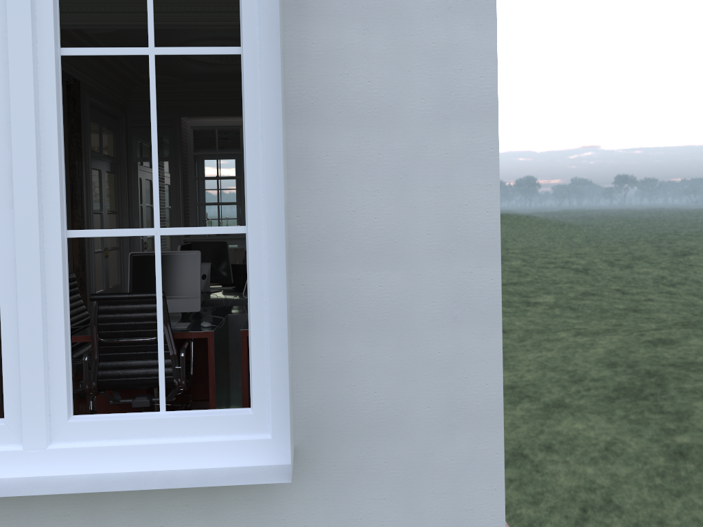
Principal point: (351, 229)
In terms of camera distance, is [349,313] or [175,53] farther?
[349,313]

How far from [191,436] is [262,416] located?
0.22 m

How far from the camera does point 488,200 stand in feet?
6.61

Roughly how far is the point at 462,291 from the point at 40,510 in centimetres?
153

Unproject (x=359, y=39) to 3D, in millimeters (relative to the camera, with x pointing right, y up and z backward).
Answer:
(26, 617, -1974)

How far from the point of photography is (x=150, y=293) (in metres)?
3.48

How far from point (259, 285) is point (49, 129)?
2.54ft

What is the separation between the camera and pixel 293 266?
198cm

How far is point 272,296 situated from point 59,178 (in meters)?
0.72

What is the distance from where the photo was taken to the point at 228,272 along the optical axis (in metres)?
5.75

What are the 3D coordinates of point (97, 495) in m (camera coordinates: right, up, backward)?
(-0.82, -0.86, -1.96)

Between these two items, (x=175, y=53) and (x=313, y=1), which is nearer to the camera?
(x=175, y=53)

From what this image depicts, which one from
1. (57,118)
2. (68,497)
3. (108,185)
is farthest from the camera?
(108,185)

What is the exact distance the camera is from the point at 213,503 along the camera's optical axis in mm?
1981

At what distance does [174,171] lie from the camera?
734 cm

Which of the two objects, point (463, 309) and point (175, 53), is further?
point (463, 309)

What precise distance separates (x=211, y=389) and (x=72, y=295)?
1.71 metres

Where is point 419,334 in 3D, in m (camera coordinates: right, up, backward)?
(0.23, -0.35, -2.01)

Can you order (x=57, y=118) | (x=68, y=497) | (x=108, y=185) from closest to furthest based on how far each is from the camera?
(x=57, y=118) → (x=68, y=497) → (x=108, y=185)

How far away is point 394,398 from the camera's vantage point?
201 cm

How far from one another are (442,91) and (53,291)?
1.36 metres

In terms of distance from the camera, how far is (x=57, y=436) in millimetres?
1825

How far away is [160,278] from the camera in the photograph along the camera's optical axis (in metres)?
1.86
